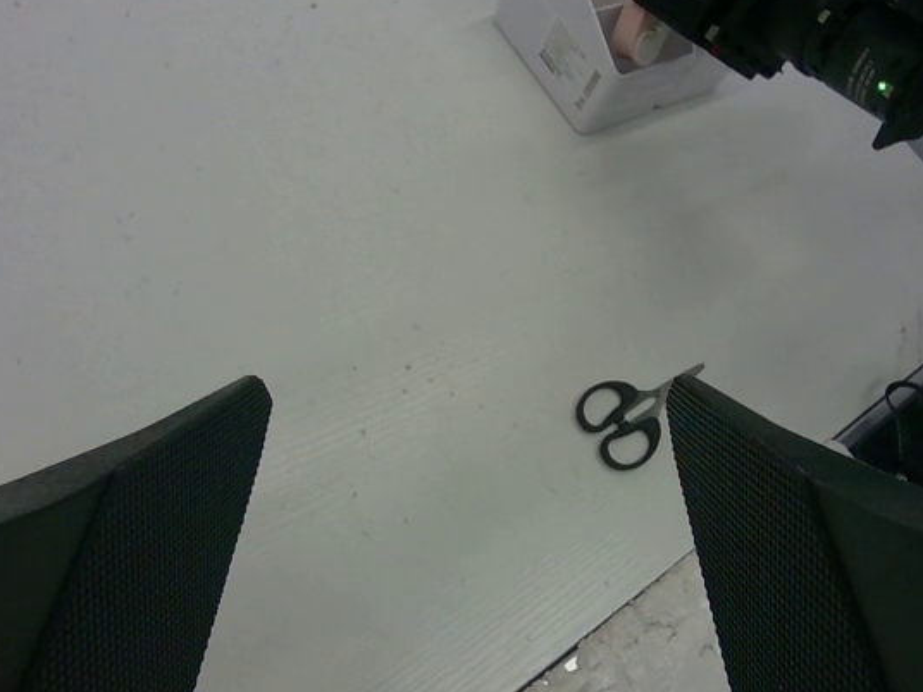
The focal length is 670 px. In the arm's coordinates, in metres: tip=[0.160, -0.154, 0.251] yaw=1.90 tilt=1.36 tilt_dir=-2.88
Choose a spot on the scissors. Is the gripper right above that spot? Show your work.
Scissors: pixel (620, 417)
Spot straight below the gripper: (341, 576)
Error right in the picture ~ 0.171 m
Error up in the picture ~ 0.104 m
Picture right, in the arm's axes = (cos(yaw), sin(yaw)) = (cos(1.90), sin(1.90)) = (-0.323, 0.946)
Picture up, in the arm's axes = (-sin(yaw), cos(yaw)) = (-0.946, -0.323)
Move = error right * picture right + error up * picture up = 0.171 * (-0.323, 0.946) + 0.104 * (-0.946, -0.323) = (-0.154, 0.128) m
Target = tip + move = (0.160, -0.154) + (-0.154, 0.128) = (0.006, -0.026) m
Length of the move = sqrt((-0.154)**2 + 0.128**2) = 0.200 m
Lined up (within 0.02 m)? 0.200 >= 0.02, so no
